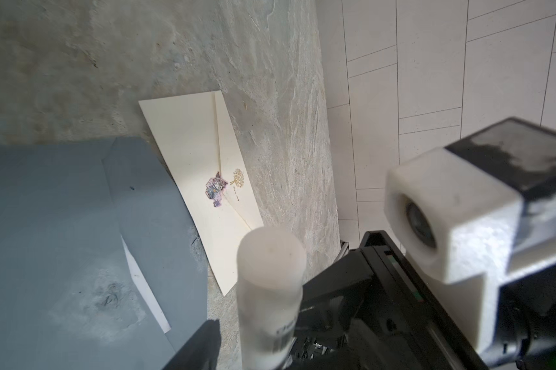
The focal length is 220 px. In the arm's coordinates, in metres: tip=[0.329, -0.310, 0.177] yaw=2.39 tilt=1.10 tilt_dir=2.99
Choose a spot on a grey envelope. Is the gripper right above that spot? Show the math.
Grey envelope: at (53, 235)
Going straight down, the gripper lands at: (283, 332)
Gap right in the picture ≈ -0.036 m
Gap up in the picture ≈ 0.037 m
Picture right, in the arm's axes = (cos(yaw), sin(yaw)) = (cos(2.39), sin(2.39)) = (-0.731, 0.683)
Picture up, in the arm's axes = (-sin(yaw), cos(yaw)) = (-0.683, -0.731)
Move = gap right · picture right + gap up · picture up = -0.036 · (-0.731, 0.683) + 0.037 · (-0.683, -0.731) = (0.001, -0.052) m
Goal = tip + move = (0.329, -0.310) + (0.001, -0.052) = (0.330, -0.362) m
Length of the move = √(0.001² + (-0.052)²) = 0.052 m
Lined up (within 0.02 m)? 0.052 ≥ 0.02, so no
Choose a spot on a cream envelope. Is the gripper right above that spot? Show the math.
Cream envelope: at (193, 160)
Going straight down, the gripper lands at: (283, 332)
Gap right in the picture ≈ 0.069 m, after correcting for the viewing angle (in raw pixels, the point is left of the landing spot)
Gap up in the picture ≈ 0.108 m
Picture right, in the arm's axes = (cos(yaw), sin(yaw)) = (cos(2.39), sin(2.39)) = (-0.731, 0.683)
Picture up, in the arm's axes = (-sin(yaw), cos(yaw)) = (-0.683, -0.731)
Move = gap right · picture right + gap up · picture up = 0.069 · (-0.731, 0.683) + 0.108 · (-0.683, -0.731) = (-0.124, -0.032) m
Goal = tip + move = (0.329, -0.310) + (-0.124, -0.032) = (0.205, -0.342) m
Length of the move = √((-0.124)² + (-0.032)²) = 0.128 m
Lined up (within 0.02 m)? 0.128 ≥ 0.02, so no
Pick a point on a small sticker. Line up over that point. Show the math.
Small sticker: at (215, 190)
Going straight down, the gripper lands at: (283, 332)
Gap right in the picture ≈ 0.101 m, after correcting for the viewing angle (in raw pixels, the point is left of the landing spot)
Gap up in the picture ≈ 0.081 m
Picture right, in the arm's axes = (cos(yaw), sin(yaw)) = (cos(2.39), sin(2.39)) = (-0.731, 0.683)
Picture up, in the arm's axes = (-sin(yaw), cos(yaw)) = (-0.683, -0.731)
Move = gap right · picture right + gap up · picture up = 0.101 · (-0.731, 0.683) + 0.081 · (-0.683, -0.731) = (-0.129, 0.010) m
Goal = tip + move = (0.329, -0.310) + (-0.129, 0.010) = (0.200, -0.300) m
Length of the move = √((-0.129)² + 0.010²) = 0.129 m
Already lined up (within 0.02 m)? 0.129 ≥ 0.02, so no
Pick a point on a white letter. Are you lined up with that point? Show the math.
White letter: at (143, 288)
Going straight down, the gripper lands at: (283, 332)
Gap right in the picture ≈ 0.024 m, after correcting for the viewing angle (in raw pixels, the point is left of the landing spot)
Gap up in the picture ≈ -0.012 m, after correcting for the viewing angle (in raw pixels, the point is above the landing spot)
Picture right, in the arm's axes = (cos(yaw), sin(yaw)) = (cos(2.39), sin(2.39)) = (-0.731, 0.683)
Picture up, in the arm's axes = (-sin(yaw), cos(yaw)) = (-0.683, -0.731)
Move = gap right · picture right + gap up · picture up = 0.024 · (-0.731, 0.683) + (-0.012) · (-0.683, -0.731) = (-0.009, 0.025) m
Goal = tip + move = (0.329, -0.310) + (-0.009, 0.025) = (0.320, -0.285) m
Length of the move = √((-0.009)² + 0.025²) = 0.027 m
Lined up (within 0.02 m)? 0.027 ≥ 0.02, so no
